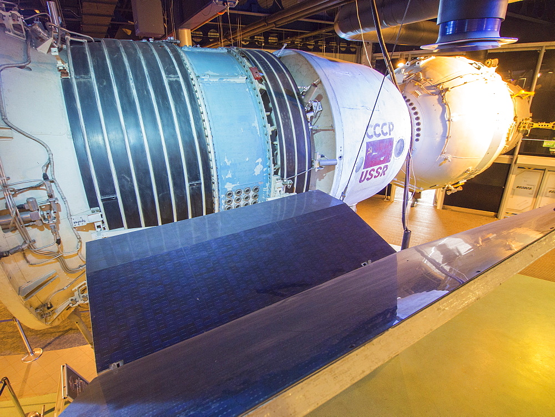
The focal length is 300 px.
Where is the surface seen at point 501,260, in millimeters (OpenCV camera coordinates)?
(847, 195, 1131)

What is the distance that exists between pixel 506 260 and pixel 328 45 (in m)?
10.8

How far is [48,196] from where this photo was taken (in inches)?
65.8

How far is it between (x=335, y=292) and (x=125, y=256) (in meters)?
0.81

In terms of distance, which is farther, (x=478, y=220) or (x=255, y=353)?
(x=478, y=220)

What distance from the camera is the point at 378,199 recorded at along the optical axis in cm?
889

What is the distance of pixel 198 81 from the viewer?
214 centimetres

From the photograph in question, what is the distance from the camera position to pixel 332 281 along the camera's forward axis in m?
1.16

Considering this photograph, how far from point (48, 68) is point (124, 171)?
29.1 inches

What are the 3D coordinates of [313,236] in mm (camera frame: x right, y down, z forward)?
(169, 129, 1393)

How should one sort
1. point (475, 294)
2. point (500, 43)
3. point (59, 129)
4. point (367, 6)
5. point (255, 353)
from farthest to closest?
point (367, 6) > point (500, 43) > point (59, 129) > point (475, 294) > point (255, 353)

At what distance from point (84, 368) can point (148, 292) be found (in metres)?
3.31

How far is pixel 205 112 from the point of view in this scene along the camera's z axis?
2055 mm

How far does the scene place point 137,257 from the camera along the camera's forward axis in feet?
3.83

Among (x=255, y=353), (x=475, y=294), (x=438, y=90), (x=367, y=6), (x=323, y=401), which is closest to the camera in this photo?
(x=323, y=401)

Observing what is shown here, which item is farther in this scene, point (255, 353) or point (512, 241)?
point (512, 241)

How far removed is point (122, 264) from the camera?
1.12m

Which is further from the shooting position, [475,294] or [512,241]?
[512,241]

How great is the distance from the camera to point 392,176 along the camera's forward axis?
335 centimetres

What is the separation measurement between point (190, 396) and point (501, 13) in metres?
3.33

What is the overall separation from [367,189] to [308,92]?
1.20 m

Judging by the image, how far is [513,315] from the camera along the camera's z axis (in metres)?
1.52

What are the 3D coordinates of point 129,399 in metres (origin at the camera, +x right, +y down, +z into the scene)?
(-0.33, 0.42, 0.66)
